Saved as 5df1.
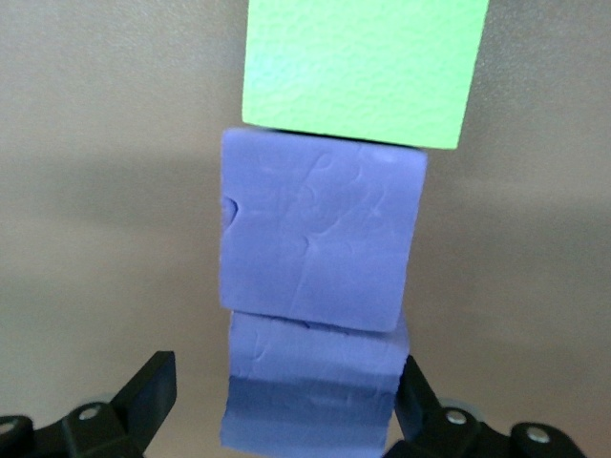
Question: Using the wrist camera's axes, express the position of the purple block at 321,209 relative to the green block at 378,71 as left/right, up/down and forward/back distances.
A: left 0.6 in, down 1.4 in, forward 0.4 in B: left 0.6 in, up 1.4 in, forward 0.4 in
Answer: A

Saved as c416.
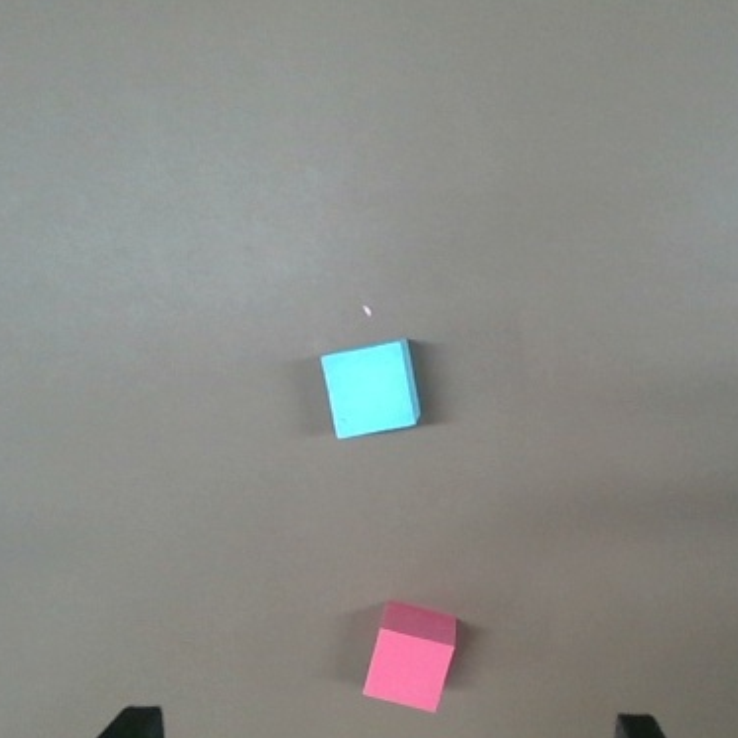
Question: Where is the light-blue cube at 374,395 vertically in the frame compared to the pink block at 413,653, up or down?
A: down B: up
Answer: B

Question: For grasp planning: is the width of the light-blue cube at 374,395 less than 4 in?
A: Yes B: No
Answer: A

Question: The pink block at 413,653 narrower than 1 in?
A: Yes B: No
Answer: B

